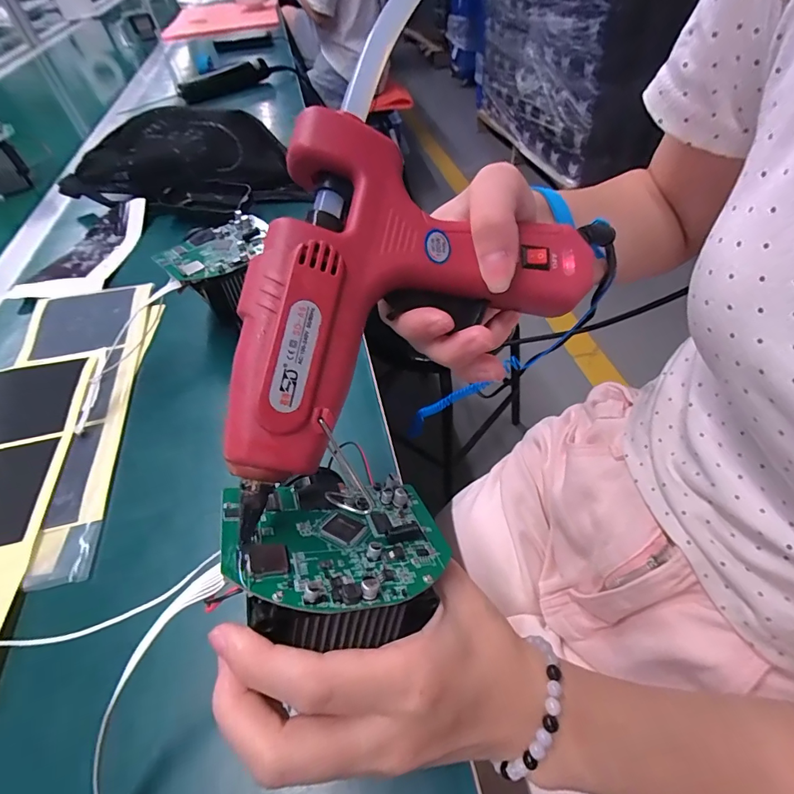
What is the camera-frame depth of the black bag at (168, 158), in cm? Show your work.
Opposite edges: (58, 183), (310, 198)
Real size across the line of sight ≈ 31.6 cm
Apparent size = sqrt((310 - 58)^2 + (198 - 183)^2) = 252 px
Focal length ≈ 420 px
Depth = focal length * real size / apparent size = 420 * 31.6 / 252 = 52.7 cm
